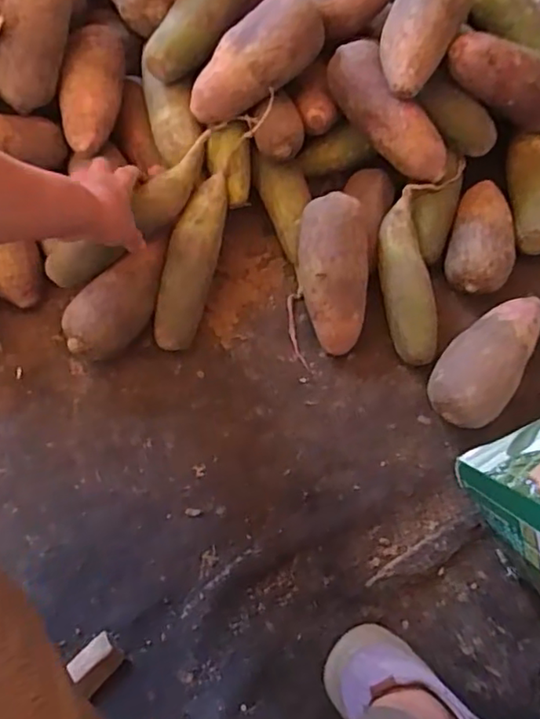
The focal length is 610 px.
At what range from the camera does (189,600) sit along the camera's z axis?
2.000 feet

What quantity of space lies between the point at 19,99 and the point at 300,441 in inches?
17.70

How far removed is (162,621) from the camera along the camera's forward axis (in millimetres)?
604

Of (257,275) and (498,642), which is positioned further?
(257,275)

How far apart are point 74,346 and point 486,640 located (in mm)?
488

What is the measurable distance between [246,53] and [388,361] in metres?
0.34

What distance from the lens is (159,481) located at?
641 millimetres

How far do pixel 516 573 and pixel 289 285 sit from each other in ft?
1.24

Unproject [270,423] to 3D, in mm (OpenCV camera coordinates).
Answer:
(1, 67, 651)

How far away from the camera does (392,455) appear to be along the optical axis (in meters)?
0.63

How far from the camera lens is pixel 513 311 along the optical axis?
61.7 centimetres

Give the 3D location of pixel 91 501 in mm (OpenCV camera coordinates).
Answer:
(-182, 145, 636)

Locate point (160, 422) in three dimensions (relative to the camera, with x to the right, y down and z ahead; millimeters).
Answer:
(-117, 67, 661)

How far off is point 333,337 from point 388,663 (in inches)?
11.88

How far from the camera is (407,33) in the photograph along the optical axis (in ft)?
1.86

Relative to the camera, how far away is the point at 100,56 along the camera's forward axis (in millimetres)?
638

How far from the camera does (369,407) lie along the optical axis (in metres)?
0.65

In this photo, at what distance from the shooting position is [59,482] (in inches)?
25.28

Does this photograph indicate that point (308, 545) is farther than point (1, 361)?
No

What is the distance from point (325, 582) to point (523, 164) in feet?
1.62

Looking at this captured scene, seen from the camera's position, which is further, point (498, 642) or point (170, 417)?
point (170, 417)
